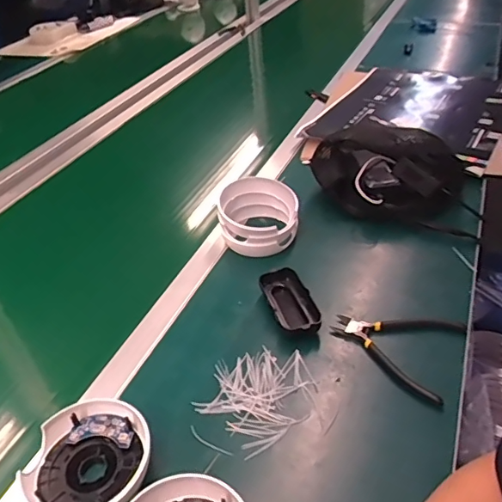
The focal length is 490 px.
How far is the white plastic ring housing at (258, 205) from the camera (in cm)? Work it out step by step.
Edge pixels: (217, 215), (298, 215)
Real span: about 12.3 cm
Apparent span = 298 - 217 = 81 px
Distance = focal length * real span / apparent span = 490 * 12.3 / 81 = 74.4 cm
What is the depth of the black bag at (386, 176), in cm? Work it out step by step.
Edge pixels: (310, 159), (462, 187)
Real span: about 25.1 cm
Apparent span = sqrt((462 - 310)^2 + (187 - 159)^2) = 155 px
Distance = focal length * real span / apparent span = 490 * 25.1 / 155 = 79.3 cm
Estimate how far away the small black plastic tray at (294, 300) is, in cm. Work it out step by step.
Edge pixels: (273, 271), (307, 333)
Real span: about 9.0 cm
Apparent span = sqrt((307 - 273)^2 + (333 - 271)^2) = 71 px
Distance = focal length * real span / apparent span = 490 * 9.0 / 71 = 62.1 cm
